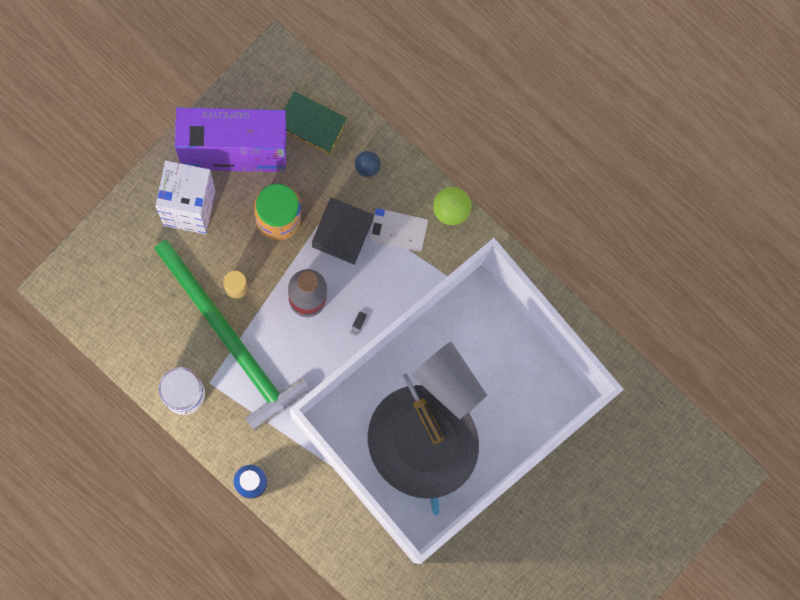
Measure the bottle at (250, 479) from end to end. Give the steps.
True span ≈ 5.1 cm
Endpoints: (250, 465), (250, 498)
Apparent span = 498 - 465 = 33 px
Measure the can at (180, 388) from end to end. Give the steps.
True span ≈ 7.4 cm
Endpoints: (165, 373), (199, 407)
Apparent span = sqrt((199 - 165)^2 + (407 - 373)^2) = 48 px
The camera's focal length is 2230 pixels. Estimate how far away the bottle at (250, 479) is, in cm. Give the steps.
Distance = focal length * true span / apparent span = 2230 * 5.1 / 33 = 344.6 cm
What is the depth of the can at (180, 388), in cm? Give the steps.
Distance = focal length * true span / apparent span = 2230 * 7.4 / 48 = 343.8 cm
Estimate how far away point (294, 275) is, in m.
3.412
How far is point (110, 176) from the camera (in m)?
4.517
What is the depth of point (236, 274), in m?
3.467
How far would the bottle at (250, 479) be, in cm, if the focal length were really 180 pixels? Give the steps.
Distance = focal length * true span / apparent span = 180 * 5.1 / 33 = 27.8 cm
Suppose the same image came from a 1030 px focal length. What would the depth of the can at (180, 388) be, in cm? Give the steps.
Distance = focal length * true span / apparent span = 1030 * 7.4 / 48 = 158.8 cm
